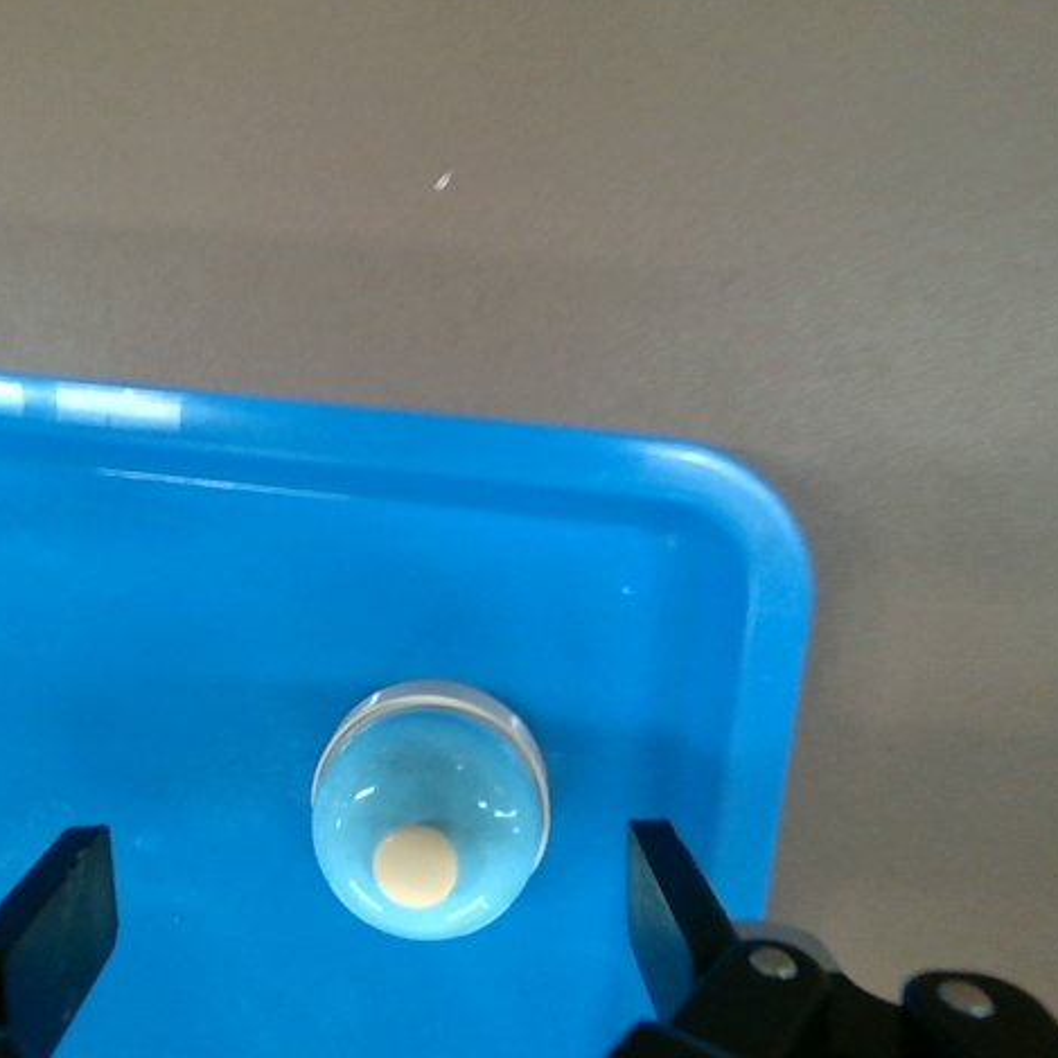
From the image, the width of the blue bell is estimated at 6.0 cm.
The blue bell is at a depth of 20.7 cm.
